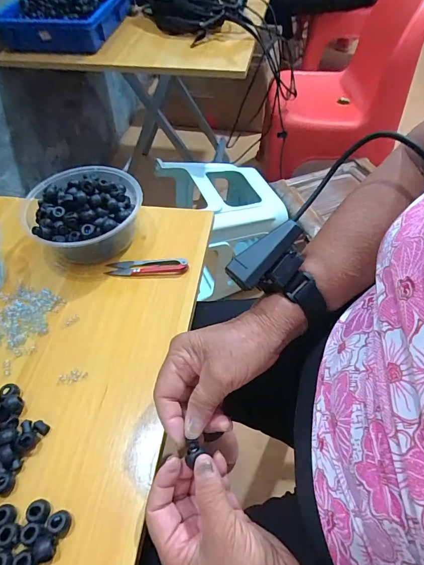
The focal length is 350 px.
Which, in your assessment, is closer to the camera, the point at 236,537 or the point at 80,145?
the point at 236,537

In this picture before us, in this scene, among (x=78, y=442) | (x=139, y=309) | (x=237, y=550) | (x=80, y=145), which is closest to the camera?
(x=237, y=550)

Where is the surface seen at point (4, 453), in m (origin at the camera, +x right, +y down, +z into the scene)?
(-0.180, 0.149, 0.305)

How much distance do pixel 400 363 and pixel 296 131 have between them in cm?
97.3

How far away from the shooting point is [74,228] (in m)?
0.416

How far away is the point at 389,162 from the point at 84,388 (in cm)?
35.8

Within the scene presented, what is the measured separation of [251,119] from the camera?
1507 mm

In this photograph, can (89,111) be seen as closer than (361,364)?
No

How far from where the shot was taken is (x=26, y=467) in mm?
312

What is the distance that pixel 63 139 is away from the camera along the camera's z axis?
3.725 feet

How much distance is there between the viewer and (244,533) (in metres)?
0.230

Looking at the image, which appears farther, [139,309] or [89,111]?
[89,111]

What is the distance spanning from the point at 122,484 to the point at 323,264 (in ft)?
0.845

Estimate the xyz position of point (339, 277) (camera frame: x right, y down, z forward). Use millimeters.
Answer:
(110, -4, 304)

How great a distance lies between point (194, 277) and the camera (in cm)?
42.2

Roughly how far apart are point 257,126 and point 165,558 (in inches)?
60.95

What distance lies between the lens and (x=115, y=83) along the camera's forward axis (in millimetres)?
1364

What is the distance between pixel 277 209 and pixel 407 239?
2.341 ft

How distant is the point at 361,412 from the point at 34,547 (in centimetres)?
26.7

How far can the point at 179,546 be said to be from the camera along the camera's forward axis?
24.6cm

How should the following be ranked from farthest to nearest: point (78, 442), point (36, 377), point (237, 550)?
1. point (36, 377)
2. point (78, 442)
3. point (237, 550)

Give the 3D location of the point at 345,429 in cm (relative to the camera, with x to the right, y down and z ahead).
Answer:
(8.7, 9.5, 22.0)

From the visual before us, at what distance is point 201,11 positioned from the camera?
2.847 ft
